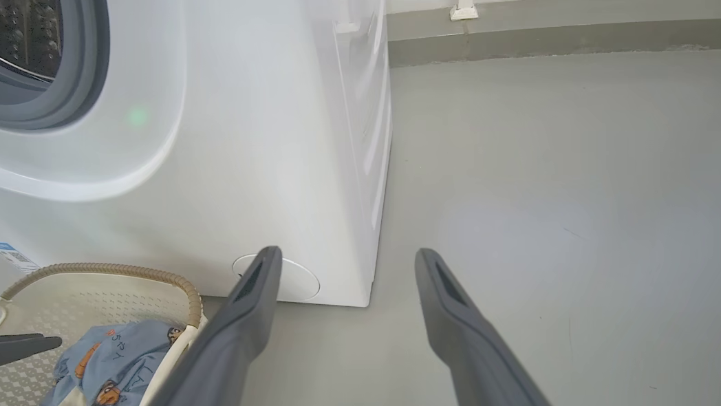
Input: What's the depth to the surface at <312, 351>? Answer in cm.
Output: 41.4 centimeters
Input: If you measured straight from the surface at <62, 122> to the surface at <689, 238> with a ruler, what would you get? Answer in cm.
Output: 73.0 centimeters
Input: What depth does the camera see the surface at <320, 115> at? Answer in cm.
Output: 22.8 centimeters
